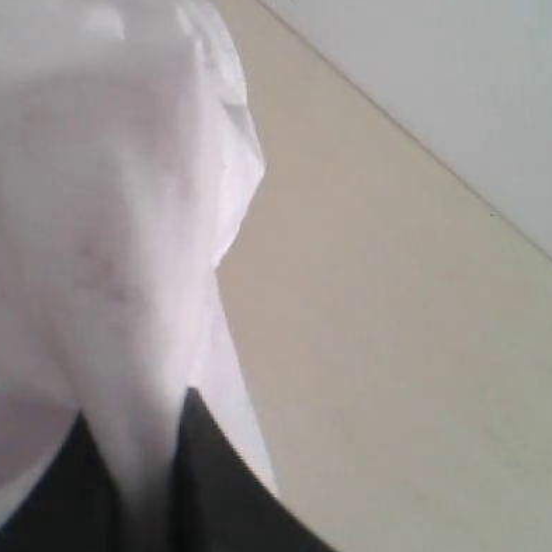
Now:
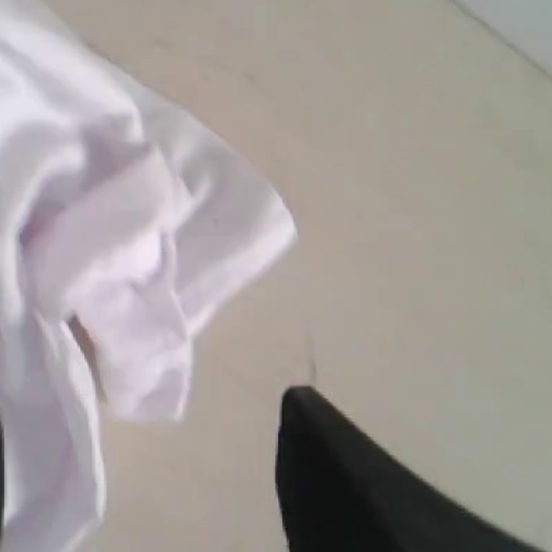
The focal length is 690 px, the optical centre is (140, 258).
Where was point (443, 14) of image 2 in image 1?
[382, 136]
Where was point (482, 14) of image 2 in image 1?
[419, 138]
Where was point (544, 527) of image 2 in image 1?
out of view
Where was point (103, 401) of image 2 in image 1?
hidden
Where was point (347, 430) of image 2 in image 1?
on the gripper
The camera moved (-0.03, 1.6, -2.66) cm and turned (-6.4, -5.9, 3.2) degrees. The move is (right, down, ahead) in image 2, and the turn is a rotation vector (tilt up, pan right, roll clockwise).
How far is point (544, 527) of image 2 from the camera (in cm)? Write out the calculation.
In image 1: out of view, so can't triangulate
Estimated depth ≈ 36.3 cm
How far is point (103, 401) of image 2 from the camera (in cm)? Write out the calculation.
In image 1: hidden, so can't triangulate
Estimated depth ≈ 32.5 cm
